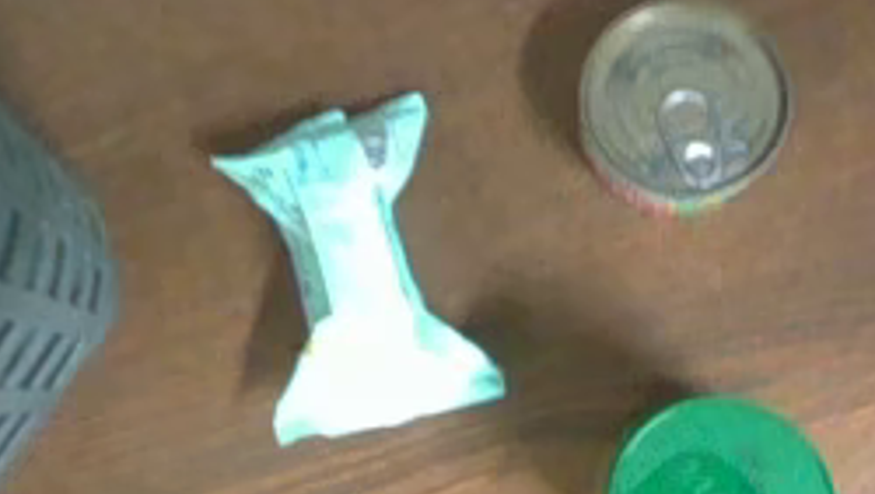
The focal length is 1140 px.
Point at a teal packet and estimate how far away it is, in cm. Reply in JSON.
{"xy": [390, 369], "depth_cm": 40.1}
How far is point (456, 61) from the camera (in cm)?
46.4
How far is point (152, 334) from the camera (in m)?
0.452
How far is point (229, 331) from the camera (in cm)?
44.9
